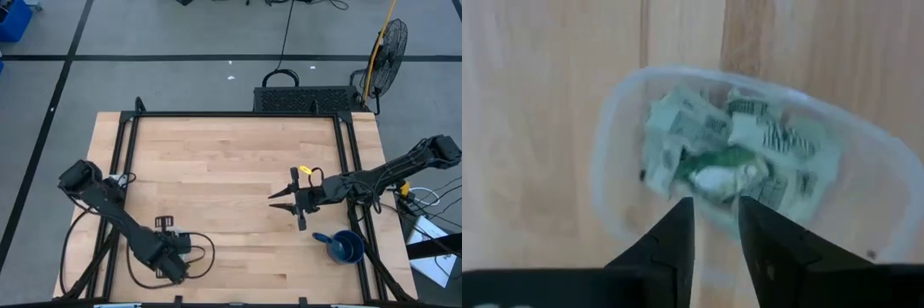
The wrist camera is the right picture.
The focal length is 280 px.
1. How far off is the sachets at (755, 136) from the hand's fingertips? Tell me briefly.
Around 5.1 centimetres, I'd say.
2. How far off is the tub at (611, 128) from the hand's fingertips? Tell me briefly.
Around 9.6 centimetres, I'd say.
